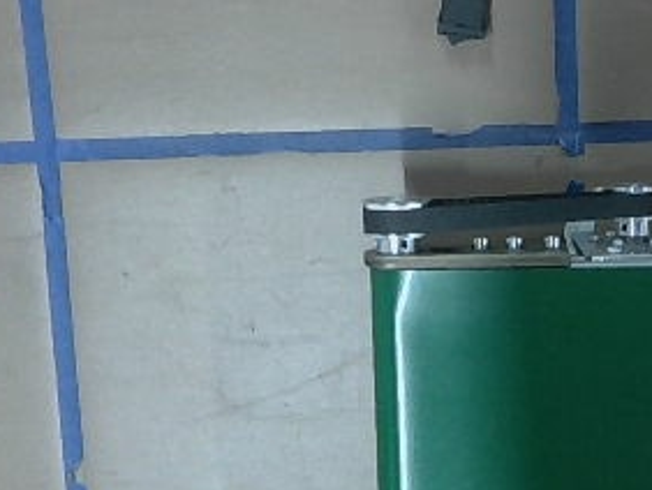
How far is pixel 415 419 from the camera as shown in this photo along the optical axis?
0.433 meters

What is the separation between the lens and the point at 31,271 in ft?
1.709

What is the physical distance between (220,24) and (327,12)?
0.159 ft

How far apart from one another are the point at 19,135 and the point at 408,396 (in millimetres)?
220

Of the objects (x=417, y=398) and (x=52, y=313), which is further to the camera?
(x=52, y=313)

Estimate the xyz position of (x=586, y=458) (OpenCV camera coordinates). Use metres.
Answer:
(0.105, 0.087, 0.427)

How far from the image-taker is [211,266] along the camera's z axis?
51.0 cm

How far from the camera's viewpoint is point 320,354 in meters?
0.510

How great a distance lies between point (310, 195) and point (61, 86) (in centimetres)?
12.3

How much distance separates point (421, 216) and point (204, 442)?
6.85 inches

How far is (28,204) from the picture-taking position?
516mm

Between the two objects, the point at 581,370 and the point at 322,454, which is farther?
the point at 322,454

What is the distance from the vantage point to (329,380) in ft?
1.678

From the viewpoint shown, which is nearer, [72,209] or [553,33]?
[553,33]

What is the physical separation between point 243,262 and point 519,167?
135 millimetres

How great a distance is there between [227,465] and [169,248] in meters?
0.108

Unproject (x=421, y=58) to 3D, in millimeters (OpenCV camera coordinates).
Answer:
(43, -84, 481)

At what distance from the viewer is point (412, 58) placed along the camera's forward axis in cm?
48.1

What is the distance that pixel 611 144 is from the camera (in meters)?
0.476

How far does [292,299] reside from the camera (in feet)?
1.664

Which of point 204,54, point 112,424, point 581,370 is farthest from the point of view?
point 112,424

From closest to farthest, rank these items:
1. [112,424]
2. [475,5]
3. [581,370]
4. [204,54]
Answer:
[581,370] → [475,5] → [204,54] → [112,424]

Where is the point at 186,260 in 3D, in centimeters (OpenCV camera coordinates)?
(-6.4, 0.7, 51.1)
